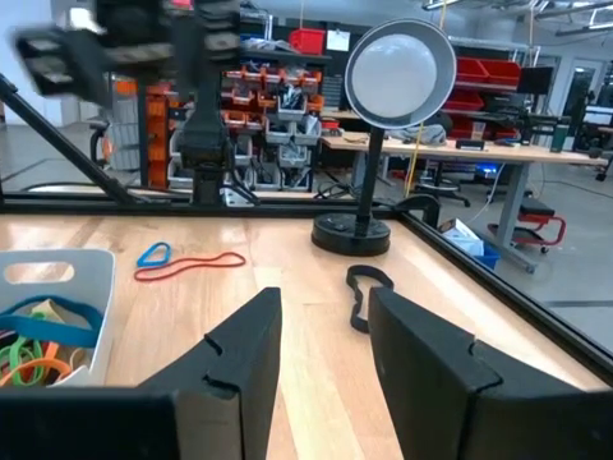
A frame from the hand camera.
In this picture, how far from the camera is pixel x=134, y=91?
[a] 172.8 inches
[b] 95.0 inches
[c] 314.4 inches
b
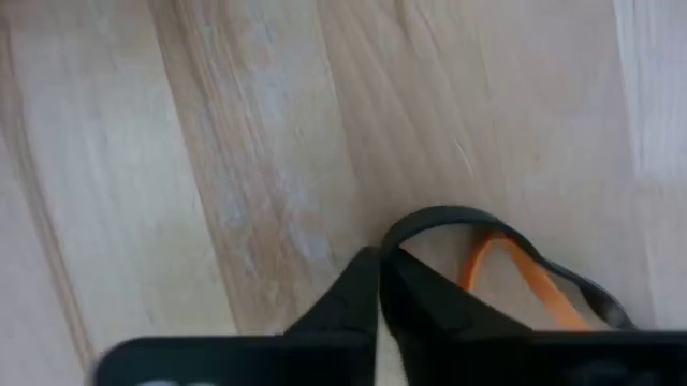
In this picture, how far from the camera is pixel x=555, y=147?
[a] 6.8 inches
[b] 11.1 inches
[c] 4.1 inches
c
